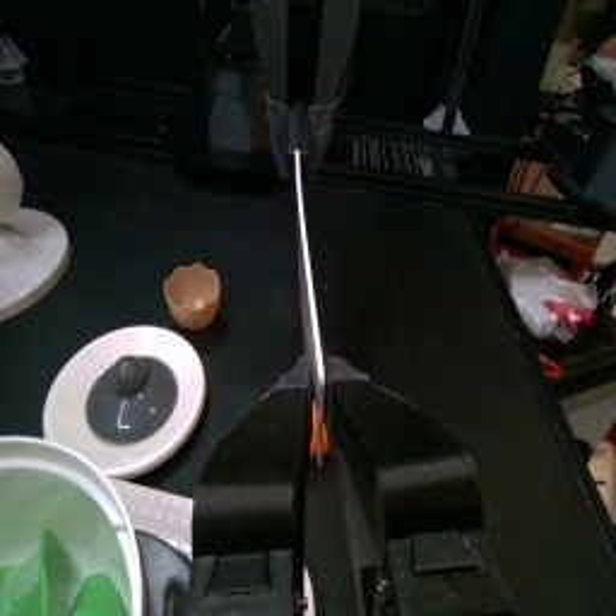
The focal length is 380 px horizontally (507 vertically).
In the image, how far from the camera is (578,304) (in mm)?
624

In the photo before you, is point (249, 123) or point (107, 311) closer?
point (107, 311)

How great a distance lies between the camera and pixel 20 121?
0.507 m

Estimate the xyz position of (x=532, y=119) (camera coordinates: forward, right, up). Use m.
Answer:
(0.667, 0.400, 0.256)

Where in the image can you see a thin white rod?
[304,241]

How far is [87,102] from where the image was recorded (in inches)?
24.05

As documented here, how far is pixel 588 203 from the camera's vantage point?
50.3cm

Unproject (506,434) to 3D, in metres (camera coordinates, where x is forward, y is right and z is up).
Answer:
(0.281, 0.148, -0.070)

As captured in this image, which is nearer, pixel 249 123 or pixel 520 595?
pixel 520 595

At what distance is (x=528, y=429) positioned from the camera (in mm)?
285

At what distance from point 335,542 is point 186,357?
5.66 inches

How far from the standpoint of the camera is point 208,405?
270mm

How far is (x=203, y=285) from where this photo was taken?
1.058 ft

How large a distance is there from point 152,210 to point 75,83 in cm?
36.0

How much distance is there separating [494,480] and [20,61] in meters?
0.831

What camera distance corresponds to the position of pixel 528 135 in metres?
0.671

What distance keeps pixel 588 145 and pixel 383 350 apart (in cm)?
43.2

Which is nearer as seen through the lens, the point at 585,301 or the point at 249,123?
the point at 249,123
